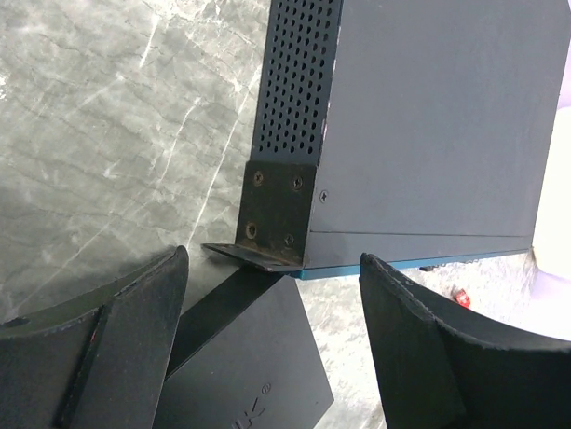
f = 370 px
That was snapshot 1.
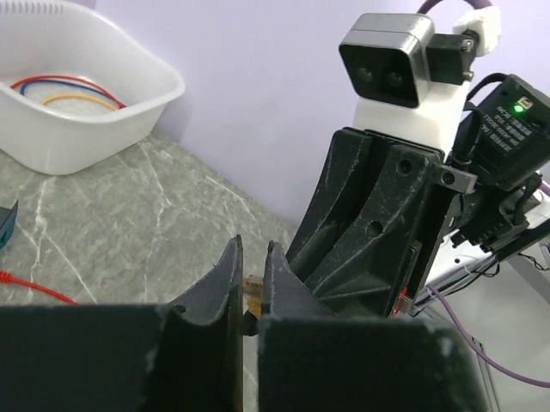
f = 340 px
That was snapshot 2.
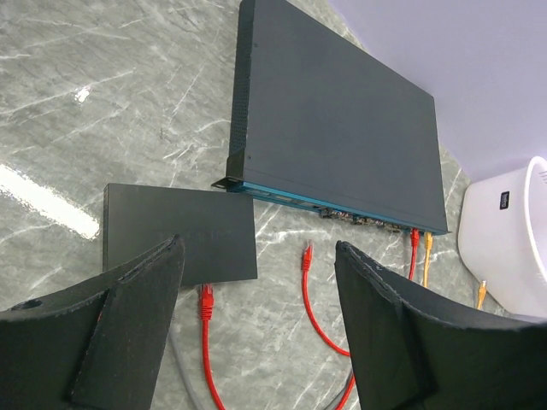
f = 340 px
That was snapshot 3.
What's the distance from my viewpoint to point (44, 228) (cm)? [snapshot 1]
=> I'd say 11.8 cm.
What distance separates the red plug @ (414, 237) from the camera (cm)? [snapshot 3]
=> It's roughly 57.8 cm from the lens.
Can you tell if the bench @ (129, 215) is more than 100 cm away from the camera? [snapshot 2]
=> no
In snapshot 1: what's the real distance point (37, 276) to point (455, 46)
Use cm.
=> Close to 24.2 cm.
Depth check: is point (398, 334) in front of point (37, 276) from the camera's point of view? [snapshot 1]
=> yes
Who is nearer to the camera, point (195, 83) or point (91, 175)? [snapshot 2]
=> I'd say point (91, 175).
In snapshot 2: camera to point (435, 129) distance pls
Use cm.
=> The camera is 17.3 cm from point (435, 129).
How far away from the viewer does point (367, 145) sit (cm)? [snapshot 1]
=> Point (367, 145) sits about 16.6 cm away.
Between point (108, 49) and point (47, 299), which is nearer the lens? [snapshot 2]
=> It's point (47, 299).
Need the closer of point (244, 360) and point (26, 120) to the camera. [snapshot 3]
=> I'd say point (26, 120).
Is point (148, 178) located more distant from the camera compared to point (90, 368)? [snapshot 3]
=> yes
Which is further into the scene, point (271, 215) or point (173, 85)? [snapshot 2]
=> Point (271, 215) is the farther one.
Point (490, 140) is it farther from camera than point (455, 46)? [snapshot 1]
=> yes
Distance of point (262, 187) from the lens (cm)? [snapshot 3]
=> 39.0 cm from the camera.
